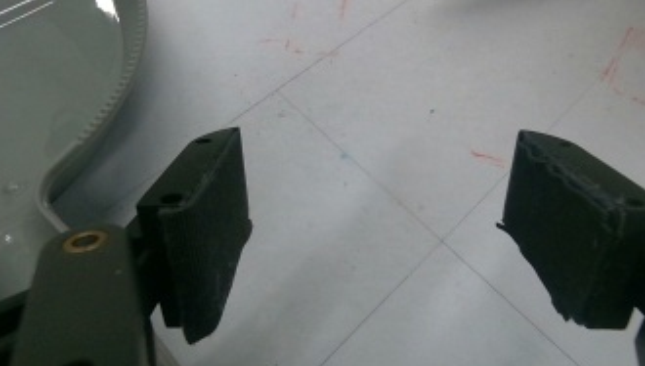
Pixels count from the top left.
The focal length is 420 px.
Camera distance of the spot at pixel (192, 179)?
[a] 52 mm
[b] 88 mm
b

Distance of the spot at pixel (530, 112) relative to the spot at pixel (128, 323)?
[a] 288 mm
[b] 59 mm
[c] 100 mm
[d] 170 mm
d

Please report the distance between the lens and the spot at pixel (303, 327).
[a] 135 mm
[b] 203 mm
a

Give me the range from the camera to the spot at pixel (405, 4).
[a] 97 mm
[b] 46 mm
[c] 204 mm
c

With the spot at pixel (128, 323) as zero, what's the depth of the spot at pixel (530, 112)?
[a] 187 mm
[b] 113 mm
b

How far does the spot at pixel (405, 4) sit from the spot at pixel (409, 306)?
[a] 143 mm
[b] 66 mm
a

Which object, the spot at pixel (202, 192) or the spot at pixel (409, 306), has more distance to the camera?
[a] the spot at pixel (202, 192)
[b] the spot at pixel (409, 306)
b

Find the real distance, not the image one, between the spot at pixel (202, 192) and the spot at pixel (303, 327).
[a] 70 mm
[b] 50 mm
a

